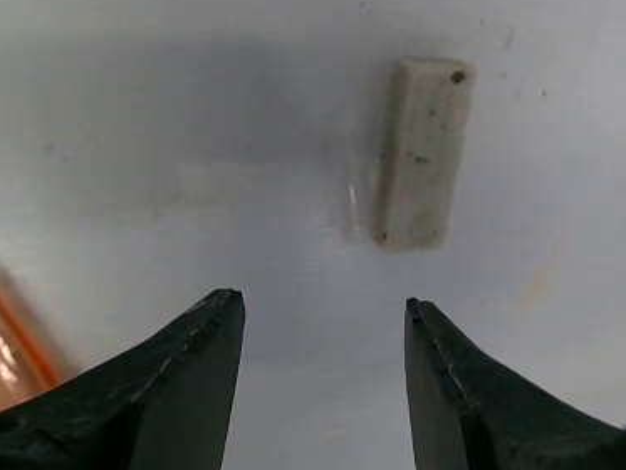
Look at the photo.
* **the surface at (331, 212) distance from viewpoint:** 7 in
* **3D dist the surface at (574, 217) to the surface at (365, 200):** 3 in
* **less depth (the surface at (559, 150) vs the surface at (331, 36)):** the surface at (331, 36)
